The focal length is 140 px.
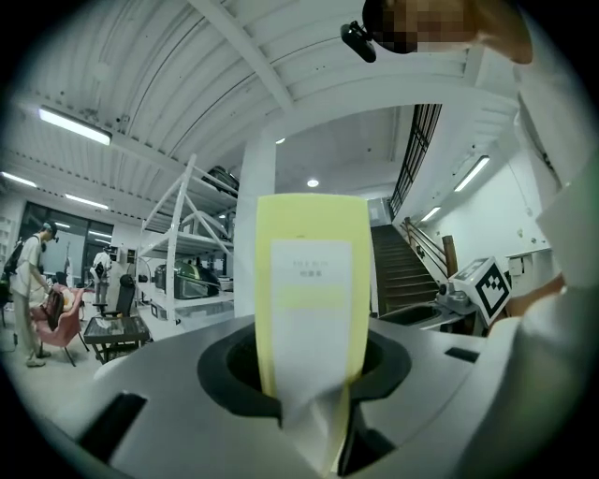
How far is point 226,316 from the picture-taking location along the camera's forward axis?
3.309ft

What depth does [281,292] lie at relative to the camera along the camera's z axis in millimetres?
66

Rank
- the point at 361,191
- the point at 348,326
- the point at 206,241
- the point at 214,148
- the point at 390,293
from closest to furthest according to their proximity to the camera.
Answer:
the point at 348,326
the point at 206,241
the point at 214,148
the point at 390,293
the point at 361,191

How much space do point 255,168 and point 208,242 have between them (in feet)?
2.420

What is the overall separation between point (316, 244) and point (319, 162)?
22.678ft

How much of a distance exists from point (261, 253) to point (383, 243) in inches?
203.01

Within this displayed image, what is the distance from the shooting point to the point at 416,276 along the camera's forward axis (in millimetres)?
2679

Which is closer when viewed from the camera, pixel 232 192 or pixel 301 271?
pixel 301 271

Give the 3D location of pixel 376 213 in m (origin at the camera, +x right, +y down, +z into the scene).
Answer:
(3.619, -1.330, 6.307)

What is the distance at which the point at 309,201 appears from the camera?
2.76 inches

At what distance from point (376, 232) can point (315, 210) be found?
603.3cm

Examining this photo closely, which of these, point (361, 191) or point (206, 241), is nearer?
point (206, 241)

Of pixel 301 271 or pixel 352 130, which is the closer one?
pixel 301 271

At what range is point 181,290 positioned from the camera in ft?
2.391

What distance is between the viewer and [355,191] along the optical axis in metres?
6.761

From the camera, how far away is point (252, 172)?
1140 millimetres

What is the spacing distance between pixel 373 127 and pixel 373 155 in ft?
5.110

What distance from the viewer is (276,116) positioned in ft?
4.014

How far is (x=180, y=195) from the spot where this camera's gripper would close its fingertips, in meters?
1.039

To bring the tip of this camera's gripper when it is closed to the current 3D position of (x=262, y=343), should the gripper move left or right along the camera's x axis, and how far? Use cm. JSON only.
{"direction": "left", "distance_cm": 2.9}

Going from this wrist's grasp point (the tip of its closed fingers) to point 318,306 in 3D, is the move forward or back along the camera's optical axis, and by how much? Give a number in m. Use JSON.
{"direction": "back", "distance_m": 0.046}

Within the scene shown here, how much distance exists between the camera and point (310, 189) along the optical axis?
23.800ft

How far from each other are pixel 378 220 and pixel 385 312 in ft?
16.714

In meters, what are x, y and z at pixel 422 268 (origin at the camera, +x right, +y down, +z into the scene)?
(2.932, 0.673, 2.795)

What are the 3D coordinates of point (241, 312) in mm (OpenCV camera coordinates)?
(-425, 513, 906)

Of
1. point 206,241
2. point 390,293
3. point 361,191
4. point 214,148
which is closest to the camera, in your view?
point 206,241

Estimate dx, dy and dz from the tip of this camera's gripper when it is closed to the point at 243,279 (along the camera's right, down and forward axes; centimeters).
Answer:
(-41.9, 21.8, 84.0)
